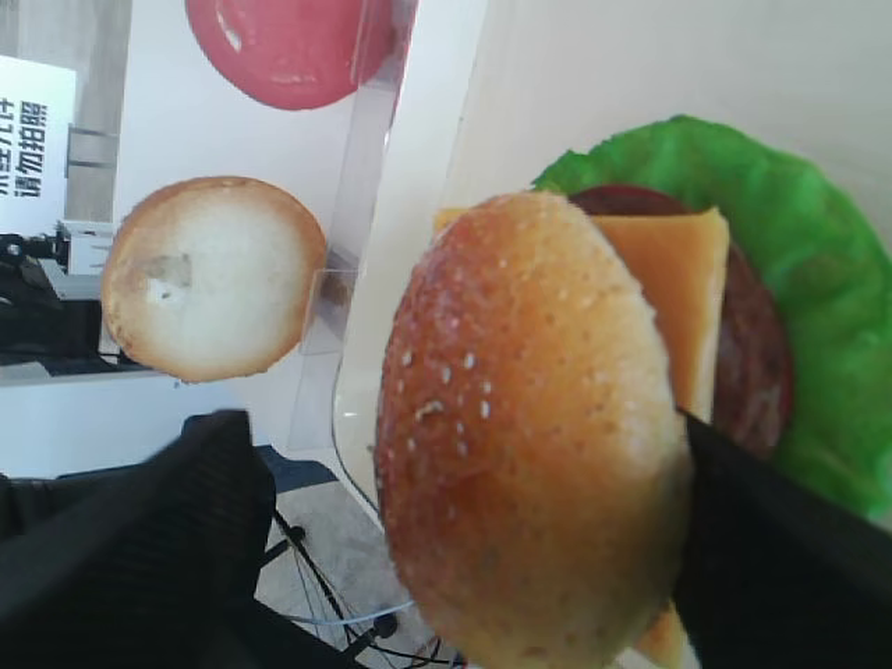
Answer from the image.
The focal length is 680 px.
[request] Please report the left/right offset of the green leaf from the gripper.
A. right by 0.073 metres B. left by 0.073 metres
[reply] A. right by 0.073 metres
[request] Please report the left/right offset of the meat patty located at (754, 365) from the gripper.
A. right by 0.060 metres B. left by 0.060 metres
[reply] A. right by 0.060 metres
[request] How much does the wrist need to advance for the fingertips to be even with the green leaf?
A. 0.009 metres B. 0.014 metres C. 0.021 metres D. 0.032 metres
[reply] D. 0.032 metres
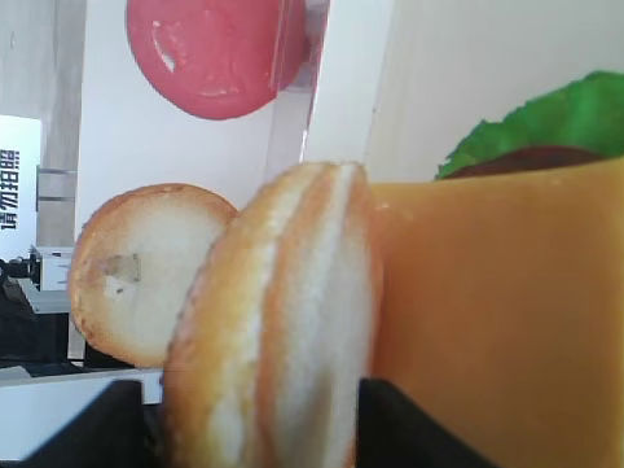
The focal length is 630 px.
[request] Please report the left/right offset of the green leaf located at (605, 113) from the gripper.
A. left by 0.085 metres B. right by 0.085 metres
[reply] B. right by 0.085 metres
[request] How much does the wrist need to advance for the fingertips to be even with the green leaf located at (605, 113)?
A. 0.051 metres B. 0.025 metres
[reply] A. 0.051 metres
